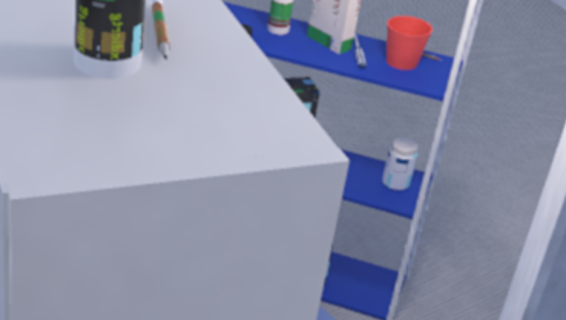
the pen at pixel (160,26) depth value	87 centimeters.
depth of the point at (353,184)	244 centimeters.
the point at (453,280) z-depth	269 centimeters.
